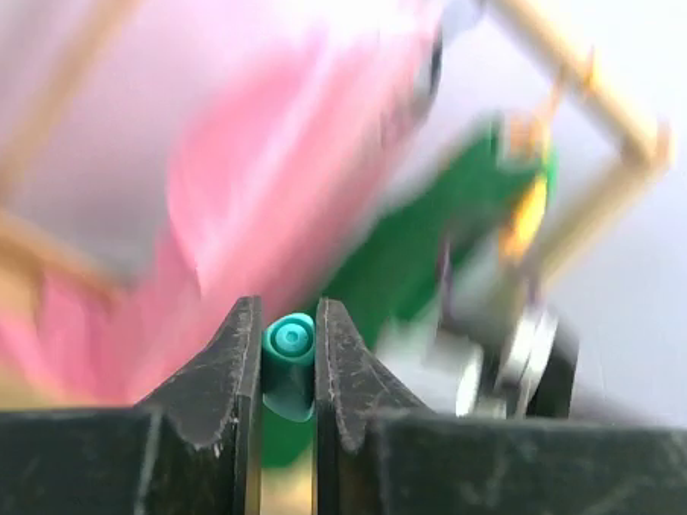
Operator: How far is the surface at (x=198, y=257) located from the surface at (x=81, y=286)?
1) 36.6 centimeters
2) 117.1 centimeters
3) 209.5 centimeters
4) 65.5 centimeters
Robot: 1)
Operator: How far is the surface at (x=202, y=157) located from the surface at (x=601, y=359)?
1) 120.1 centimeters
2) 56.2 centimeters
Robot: 2)
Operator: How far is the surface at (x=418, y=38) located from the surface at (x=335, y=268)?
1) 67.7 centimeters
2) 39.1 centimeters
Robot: 2)
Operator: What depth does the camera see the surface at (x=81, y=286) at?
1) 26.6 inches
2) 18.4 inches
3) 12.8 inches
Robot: 1)
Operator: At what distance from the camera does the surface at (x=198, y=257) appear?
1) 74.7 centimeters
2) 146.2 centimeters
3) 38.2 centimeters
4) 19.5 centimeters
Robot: 3)
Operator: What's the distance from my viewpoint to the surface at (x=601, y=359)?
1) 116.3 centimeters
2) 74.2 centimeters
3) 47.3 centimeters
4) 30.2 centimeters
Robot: 2)
